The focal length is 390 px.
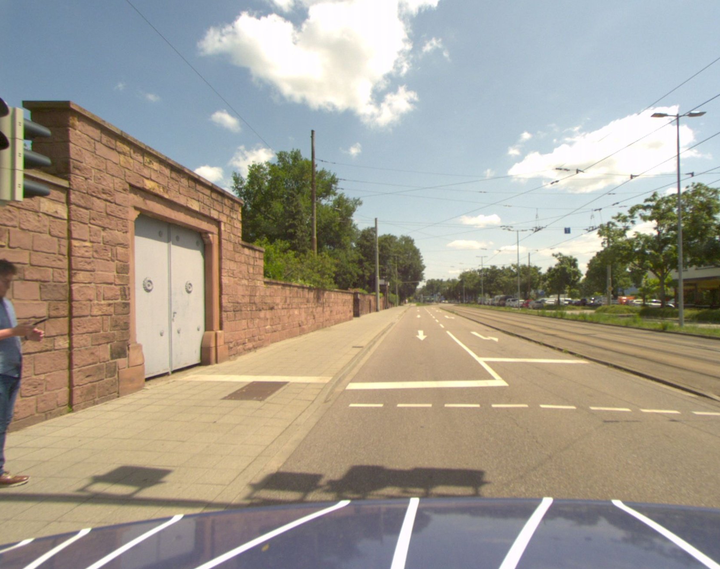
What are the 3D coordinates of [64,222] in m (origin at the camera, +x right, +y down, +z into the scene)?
(-3.64, -0.76, 5.59)

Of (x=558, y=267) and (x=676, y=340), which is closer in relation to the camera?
(x=676, y=340)

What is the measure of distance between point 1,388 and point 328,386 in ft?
15.2

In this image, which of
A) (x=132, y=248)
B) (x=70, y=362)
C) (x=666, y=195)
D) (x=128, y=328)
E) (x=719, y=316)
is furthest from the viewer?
(x=666, y=195)

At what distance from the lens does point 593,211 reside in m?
20.6

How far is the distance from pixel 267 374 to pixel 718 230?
3391 cm

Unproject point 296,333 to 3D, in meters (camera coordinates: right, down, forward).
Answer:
(-2.20, 1.84, 14.96)

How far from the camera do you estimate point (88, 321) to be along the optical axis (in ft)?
19.2

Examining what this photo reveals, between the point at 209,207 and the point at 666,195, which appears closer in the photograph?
the point at 209,207

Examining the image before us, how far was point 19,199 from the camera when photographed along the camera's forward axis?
402 cm

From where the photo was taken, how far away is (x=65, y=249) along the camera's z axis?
5.59 meters

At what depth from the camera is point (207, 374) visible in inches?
341

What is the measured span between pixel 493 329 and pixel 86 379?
2010 centimetres

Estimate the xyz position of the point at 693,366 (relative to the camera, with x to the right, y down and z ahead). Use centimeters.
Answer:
(825, 203, 857)

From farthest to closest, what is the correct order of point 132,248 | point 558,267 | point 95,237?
point 558,267
point 132,248
point 95,237

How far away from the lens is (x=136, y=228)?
7.29 metres

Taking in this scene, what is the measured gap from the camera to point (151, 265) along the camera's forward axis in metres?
7.60

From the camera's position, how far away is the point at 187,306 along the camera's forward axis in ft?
28.2

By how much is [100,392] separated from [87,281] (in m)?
1.55

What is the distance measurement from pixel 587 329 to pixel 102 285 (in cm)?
2034

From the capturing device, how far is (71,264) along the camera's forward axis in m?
5.65

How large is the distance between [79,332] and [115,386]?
3.34 ft

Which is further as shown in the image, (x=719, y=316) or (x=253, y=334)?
(x=719, y=316)
